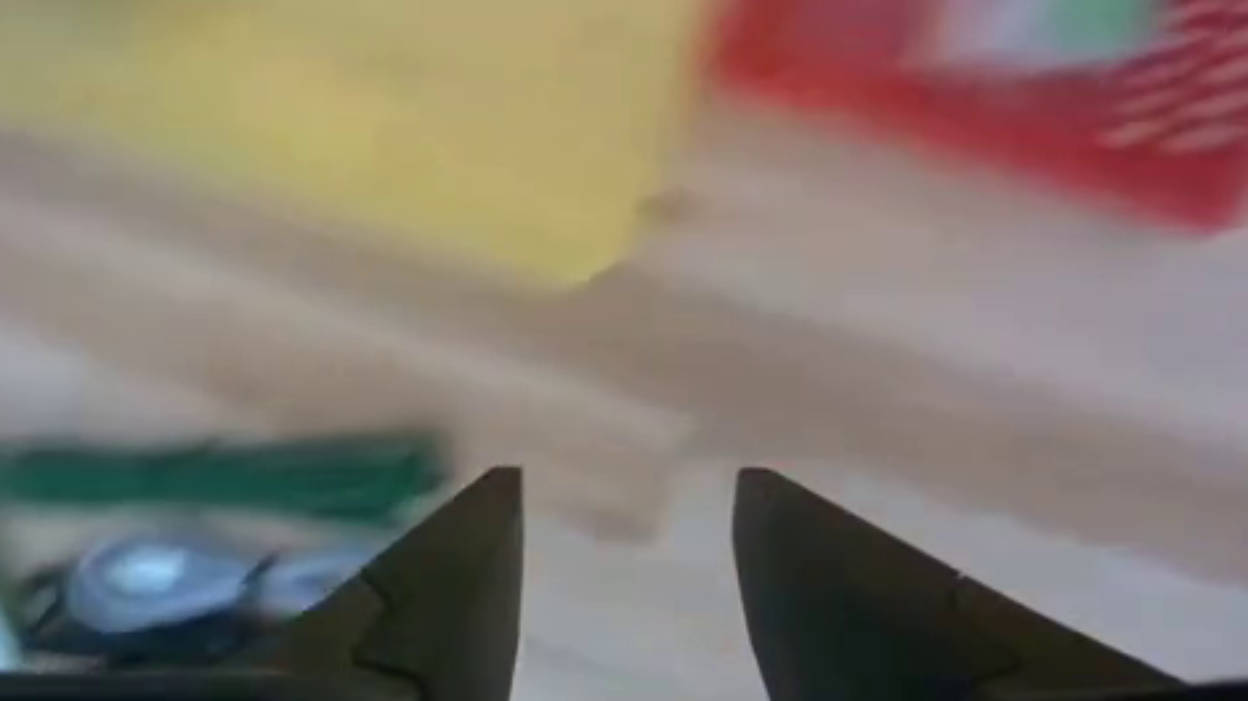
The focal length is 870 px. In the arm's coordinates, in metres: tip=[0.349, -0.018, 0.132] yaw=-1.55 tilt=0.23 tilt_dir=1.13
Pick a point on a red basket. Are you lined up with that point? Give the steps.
Red basket: pixel (1159, 131)
Where the gripper would land: (693, 289)
Gap right in the image ≈ 0.095 m
Gap up in the image ≈ 0.044 m
Image right, in the arm's axes = (cos(yaw), sin(yaw)) = (cos(-1.55), sin(-1.55)) = (0.021, -1.000)
Image up, in the arm's axes = (-sin(yaw), cos(yaw)) = (1.000, 0.021)
Move = gap right * image right + gap up * image up = 0.095 * (0.021, -1.000) + 0.044 * (1.000, 0.021) = (0.046, -0.094) m
Goal = tip + move = (0.349, -0.018) + (0.046, -0.094) = (0.395, -0.112) m
Length of the move = sqrt(0.046^2 + (-0.094)^2) = 0.105 m
Lined up (within 0.02 m)? 0.105 >= 0.02, so no
